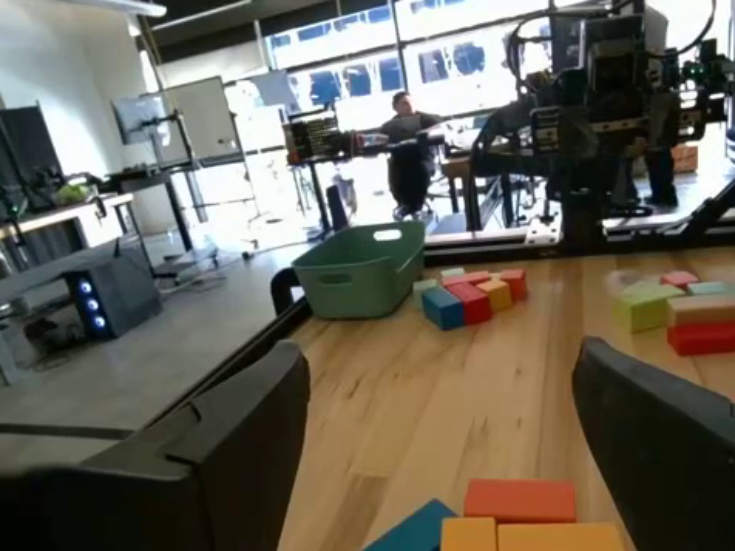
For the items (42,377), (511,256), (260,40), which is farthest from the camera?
(260,40)

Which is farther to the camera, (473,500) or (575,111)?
(575,111)

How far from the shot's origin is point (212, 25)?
13.611ft

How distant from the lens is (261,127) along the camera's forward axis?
376.6cm

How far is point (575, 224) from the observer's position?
2.242ft

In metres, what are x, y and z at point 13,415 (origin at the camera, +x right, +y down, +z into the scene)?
(-1.692, 0.672, 2.452)

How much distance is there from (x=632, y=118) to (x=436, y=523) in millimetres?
490

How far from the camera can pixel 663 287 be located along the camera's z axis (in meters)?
0.473

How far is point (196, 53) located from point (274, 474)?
4.792 metres

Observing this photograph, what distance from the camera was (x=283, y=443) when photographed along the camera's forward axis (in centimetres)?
8.8

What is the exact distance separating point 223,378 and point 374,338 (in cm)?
16.9

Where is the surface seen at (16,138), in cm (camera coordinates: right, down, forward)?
(-247.8, -97.1, 363.8)

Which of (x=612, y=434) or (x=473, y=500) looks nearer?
(x=612, y=434)

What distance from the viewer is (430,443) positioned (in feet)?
1.250

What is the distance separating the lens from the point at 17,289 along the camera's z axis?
3.081 meters

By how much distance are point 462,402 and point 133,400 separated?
2275 millimetres

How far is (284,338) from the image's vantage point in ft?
2.064

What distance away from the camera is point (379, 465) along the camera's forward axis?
373 millimetres

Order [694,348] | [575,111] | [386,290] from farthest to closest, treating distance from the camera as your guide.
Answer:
[386,290] > [575,111] > [694,348]

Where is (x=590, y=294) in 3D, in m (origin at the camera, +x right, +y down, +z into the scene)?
(0.258, 0.021, 0.564)

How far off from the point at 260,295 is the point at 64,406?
4.144 ft

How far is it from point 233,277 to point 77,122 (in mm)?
1895

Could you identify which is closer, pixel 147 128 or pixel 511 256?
pixel 511 256
